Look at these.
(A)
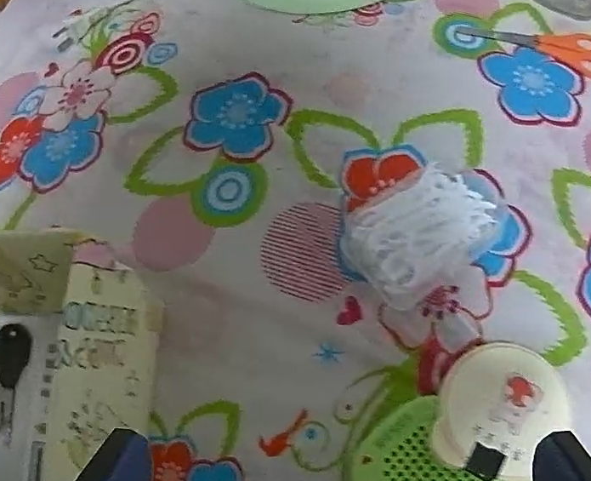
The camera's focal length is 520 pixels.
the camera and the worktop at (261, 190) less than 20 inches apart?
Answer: Yes
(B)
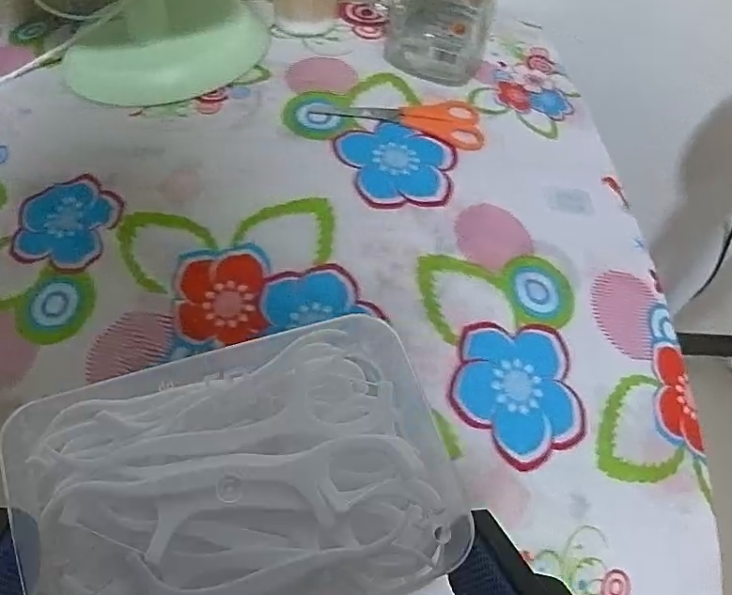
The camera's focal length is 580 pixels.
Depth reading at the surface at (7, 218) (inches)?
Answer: 12.8 inches
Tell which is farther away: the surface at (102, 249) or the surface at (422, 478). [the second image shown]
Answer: The surface at (102, 249)
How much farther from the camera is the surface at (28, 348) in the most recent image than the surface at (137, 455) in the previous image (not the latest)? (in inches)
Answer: 6.8 inches
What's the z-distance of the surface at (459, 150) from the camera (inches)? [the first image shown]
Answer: 13.0 inches
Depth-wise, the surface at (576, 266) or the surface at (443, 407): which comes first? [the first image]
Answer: The surface at (443, 407)
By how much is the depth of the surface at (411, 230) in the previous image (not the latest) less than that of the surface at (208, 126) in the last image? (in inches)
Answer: 4.0 inches
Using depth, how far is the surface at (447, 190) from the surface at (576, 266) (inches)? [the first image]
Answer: 3.6 inches
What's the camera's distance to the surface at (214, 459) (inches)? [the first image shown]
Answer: 10.1 inches
